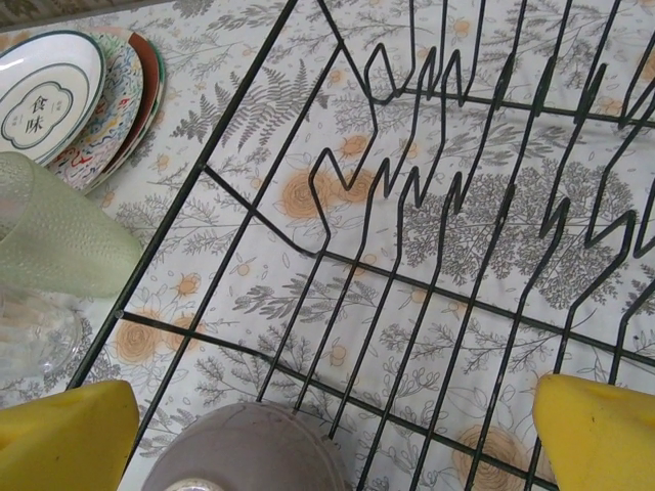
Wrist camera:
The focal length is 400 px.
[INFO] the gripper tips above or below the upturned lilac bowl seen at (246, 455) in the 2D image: above
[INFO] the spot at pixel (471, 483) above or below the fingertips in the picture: below
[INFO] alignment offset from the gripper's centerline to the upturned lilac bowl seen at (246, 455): left: 4.0 centimetres and down: 9.4 centimetres
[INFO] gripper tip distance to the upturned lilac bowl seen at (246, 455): 11.6 centimetres
